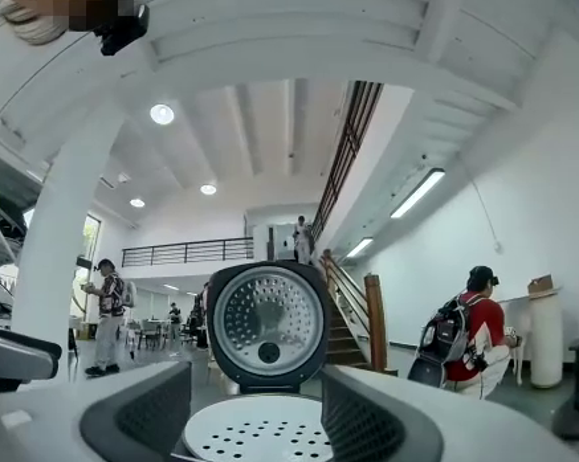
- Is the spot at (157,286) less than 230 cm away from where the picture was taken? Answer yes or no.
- no
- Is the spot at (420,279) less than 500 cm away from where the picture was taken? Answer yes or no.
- yes
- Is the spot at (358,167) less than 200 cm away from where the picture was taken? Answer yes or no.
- no
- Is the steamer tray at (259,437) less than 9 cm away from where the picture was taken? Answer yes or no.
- no
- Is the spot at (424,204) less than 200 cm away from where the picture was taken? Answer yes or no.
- no
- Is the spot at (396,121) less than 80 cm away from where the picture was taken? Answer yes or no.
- no
